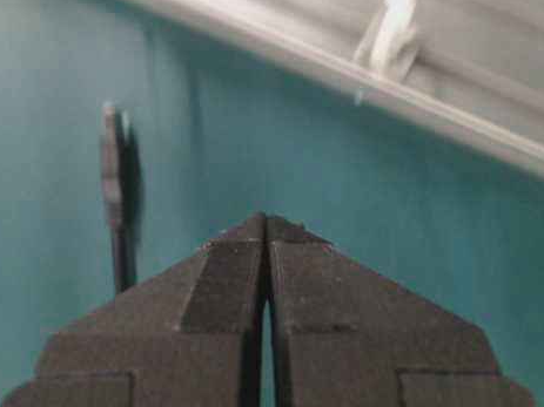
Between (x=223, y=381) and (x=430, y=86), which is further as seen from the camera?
(x=430, y=86)

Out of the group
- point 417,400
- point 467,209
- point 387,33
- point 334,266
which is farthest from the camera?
point 467,209

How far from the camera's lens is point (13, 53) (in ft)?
1.069

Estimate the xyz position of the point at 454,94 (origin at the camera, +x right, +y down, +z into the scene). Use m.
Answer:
(0.068, -0.041, 0.285)

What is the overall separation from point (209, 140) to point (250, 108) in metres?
0.021

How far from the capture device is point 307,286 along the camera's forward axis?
0.109m

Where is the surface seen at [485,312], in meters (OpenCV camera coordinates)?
(0.082, 0.042, 0.294)

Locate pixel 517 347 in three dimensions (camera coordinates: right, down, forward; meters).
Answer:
(0.093, 0.055, 0.291)

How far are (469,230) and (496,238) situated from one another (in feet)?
0.035

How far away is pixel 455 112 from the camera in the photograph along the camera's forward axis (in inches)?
11.17

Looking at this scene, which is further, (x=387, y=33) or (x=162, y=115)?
(x=162, y=115)

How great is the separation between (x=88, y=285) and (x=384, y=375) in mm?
242

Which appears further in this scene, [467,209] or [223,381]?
[467,209]

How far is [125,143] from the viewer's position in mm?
315

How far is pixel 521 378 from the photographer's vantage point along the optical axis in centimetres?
28.9

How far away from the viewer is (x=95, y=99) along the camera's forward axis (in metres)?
0.320

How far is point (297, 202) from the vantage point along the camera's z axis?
0.306 m

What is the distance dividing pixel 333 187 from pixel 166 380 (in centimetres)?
23.0

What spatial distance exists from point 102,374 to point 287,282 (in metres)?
0.039

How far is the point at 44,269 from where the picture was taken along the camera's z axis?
12.14 inches

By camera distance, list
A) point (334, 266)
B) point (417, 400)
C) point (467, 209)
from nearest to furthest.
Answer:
point (417, 400), point (334, 266), point (467, 209)

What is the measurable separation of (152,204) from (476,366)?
9.44 inches

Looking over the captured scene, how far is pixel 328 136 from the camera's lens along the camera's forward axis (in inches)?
12.20
